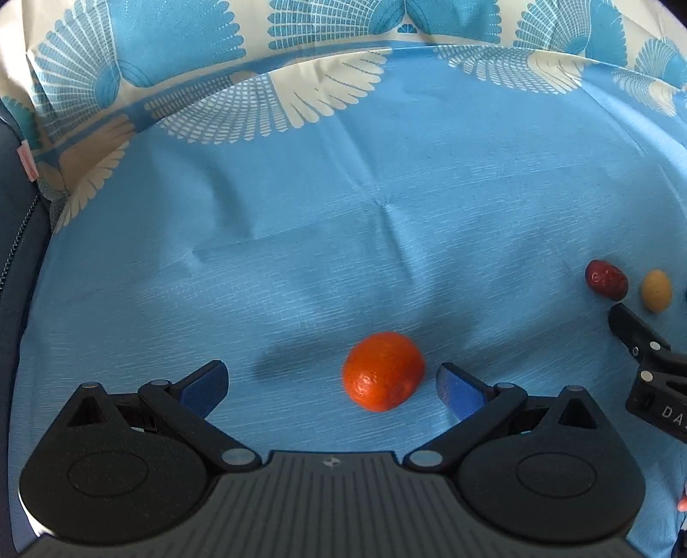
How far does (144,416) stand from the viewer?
8.2cm

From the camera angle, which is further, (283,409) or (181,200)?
(181,200)

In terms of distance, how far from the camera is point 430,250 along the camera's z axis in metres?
0.176

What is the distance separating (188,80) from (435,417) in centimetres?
36.1

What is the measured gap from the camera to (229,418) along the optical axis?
14.6 centimetres

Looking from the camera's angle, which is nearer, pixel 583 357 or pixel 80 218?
pixel 583 357

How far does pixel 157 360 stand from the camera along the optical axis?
164mm

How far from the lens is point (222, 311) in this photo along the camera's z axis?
0.174 metres

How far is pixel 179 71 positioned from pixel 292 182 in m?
0.202

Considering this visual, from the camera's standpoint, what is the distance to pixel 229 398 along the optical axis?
0.495 ft

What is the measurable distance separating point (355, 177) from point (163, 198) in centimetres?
15.4

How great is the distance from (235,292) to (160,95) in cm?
25.8

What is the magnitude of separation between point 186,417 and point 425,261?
5.63 inches

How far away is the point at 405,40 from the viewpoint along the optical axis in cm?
26.2

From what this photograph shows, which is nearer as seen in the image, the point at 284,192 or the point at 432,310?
the point at 432,310

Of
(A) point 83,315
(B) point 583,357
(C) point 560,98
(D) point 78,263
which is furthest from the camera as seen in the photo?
(C) point 560,98

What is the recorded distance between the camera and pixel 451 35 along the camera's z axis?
26.1 centimetres

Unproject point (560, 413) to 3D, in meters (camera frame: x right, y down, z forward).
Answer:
(0.064, 0.036, 0.069)

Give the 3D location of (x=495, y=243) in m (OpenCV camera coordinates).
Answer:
(0.096, -0.026, 0.172)

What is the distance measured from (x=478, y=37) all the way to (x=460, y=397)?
0.391 meters

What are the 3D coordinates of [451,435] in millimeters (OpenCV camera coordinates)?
(28, 36, 68)

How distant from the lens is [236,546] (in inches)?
1.41

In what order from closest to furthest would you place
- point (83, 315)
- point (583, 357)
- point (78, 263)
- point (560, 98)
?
point (583, 357) → point (83, 315) → point (78, 263) → point (560, 98)
